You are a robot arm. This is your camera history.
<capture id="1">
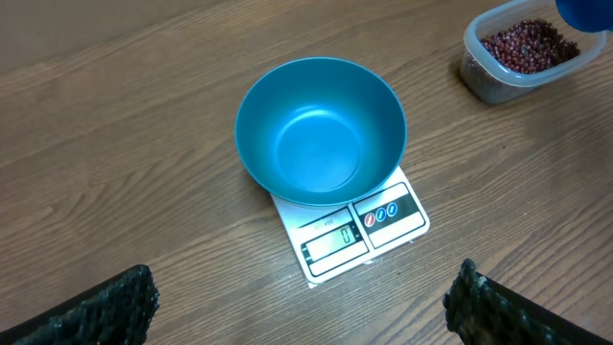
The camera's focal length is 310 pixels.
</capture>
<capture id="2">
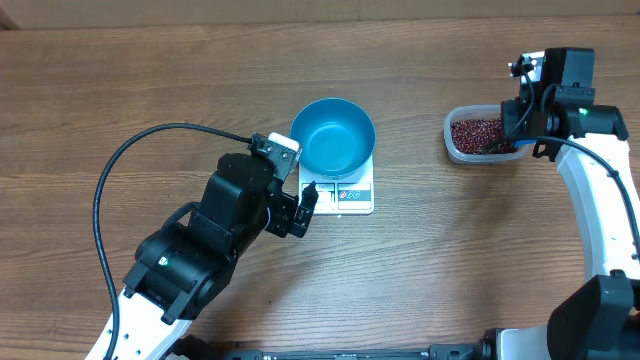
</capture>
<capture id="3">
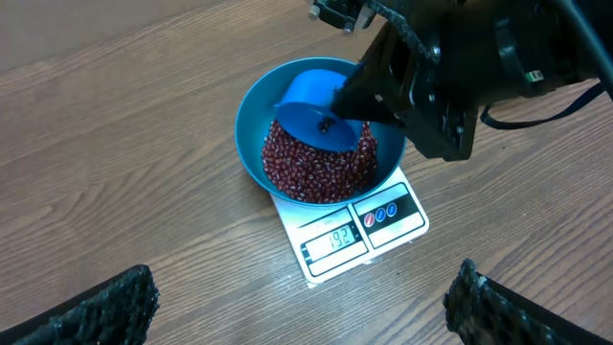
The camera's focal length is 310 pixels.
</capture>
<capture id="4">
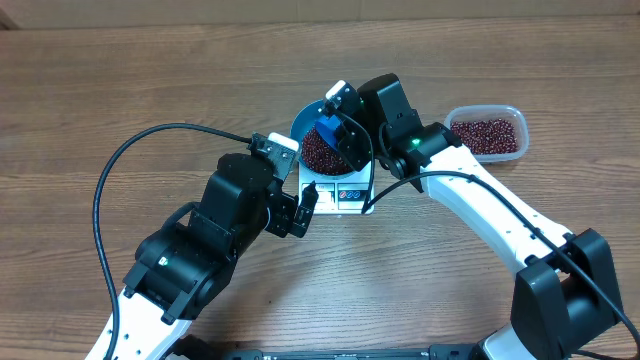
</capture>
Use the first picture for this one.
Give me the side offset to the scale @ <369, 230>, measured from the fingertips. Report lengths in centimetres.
6.9 cm to the right
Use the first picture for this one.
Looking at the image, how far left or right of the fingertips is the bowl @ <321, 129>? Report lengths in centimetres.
1.6 cm to the right
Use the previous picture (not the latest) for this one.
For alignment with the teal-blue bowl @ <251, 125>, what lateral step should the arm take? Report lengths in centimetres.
6.0 cm to the left
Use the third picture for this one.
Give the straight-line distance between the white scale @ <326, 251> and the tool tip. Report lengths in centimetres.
24.9 cm
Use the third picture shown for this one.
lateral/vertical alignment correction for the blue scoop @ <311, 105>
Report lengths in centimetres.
0.4 cm to the right, then 0.5 cm up
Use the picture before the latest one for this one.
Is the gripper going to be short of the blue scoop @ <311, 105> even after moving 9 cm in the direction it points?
yes
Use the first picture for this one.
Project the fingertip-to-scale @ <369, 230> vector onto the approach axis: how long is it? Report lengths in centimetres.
21.2 cm
